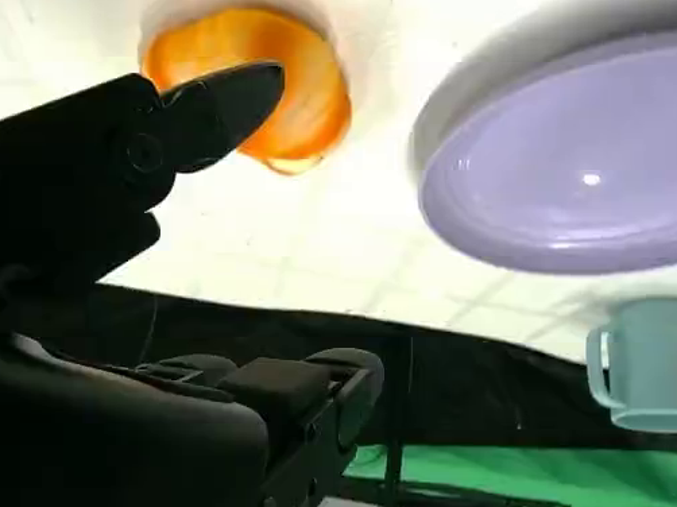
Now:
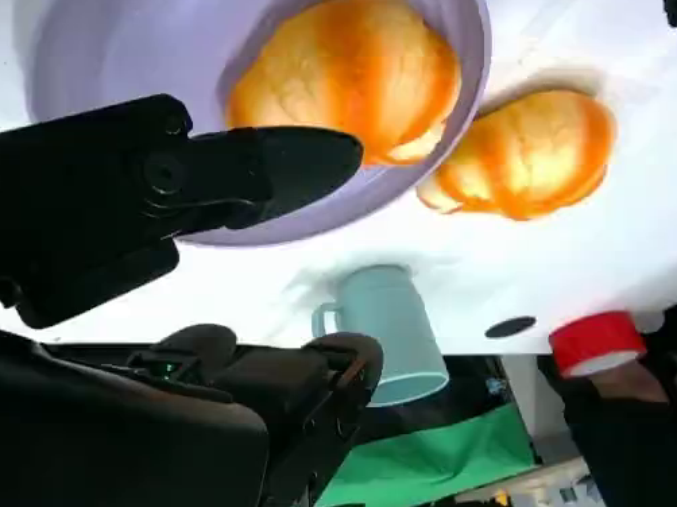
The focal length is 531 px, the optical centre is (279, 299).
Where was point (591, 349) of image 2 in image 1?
out of view
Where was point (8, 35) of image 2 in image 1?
[417, 119]
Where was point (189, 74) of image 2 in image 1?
[546, 146]
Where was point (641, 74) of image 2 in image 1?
out of view
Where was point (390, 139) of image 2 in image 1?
out of view
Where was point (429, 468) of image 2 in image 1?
[657, 492]
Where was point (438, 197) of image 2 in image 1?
out of view
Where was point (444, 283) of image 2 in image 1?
out of view
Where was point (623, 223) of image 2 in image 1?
out of view
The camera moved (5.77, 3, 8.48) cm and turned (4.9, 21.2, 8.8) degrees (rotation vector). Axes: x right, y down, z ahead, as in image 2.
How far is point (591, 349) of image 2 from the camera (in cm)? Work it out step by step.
Same point in image 1: out of view, so can't triangulate
Estimated depth: about 59.9 cm
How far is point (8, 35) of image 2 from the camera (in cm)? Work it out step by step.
Same point in image 1: (417, 119)
Lens distortion: small
Corrected for the turn = (417, 119) rotated by (-4.9, -21.2, -8.8) degrees = (193, 168)
Parallax in x = 193 - 8 = 185 px
Pixels from centre = 193 - 279 = -86 px
Depth = (focal length * move right - pixels from centre * move ahead) / parallax = (531 * 5.77 - (-86) * 8.48) / 185 = (3063.87 - (-729.28)) / 185 = 3793.15 / 185 = 20.5 cm
